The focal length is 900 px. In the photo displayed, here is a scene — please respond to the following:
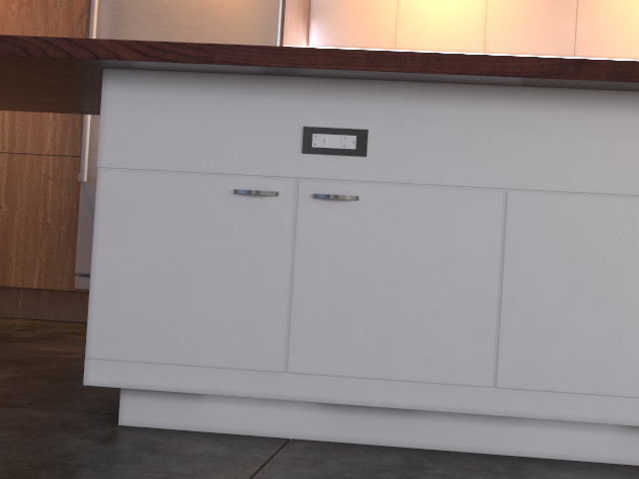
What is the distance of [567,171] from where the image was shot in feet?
6.95

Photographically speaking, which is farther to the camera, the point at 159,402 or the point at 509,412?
the point at 159,402

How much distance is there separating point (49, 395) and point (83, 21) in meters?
2.45

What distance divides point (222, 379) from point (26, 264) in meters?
2.68

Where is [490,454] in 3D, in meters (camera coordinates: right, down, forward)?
(0.43, 0.53, 2.21)

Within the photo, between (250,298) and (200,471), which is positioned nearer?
(200,471)

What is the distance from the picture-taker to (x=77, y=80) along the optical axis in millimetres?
2588

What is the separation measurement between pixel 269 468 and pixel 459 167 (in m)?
0.83

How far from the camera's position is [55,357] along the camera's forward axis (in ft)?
11.4

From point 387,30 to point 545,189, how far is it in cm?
293

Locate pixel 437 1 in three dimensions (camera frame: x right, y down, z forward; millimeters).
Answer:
(642, -1296, 4819)

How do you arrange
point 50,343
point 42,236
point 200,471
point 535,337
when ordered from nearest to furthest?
1. point 200,471
2. point 535,337
3. point 50,343
4. point 42,236

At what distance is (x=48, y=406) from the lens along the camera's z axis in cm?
260

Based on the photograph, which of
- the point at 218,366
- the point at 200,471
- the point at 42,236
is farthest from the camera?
the point at 42,236

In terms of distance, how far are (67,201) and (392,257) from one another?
2826mm

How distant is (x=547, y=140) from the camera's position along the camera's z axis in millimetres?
2128

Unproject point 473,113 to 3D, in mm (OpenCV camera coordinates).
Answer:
(375, -307, 2161)

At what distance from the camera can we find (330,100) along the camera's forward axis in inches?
87.8

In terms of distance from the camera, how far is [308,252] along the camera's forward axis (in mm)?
2240

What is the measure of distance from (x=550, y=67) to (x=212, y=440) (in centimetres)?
122

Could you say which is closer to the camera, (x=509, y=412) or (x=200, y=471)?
(x=200, y=471)

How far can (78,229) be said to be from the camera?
15.0 ft

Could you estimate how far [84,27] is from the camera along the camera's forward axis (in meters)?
4.61
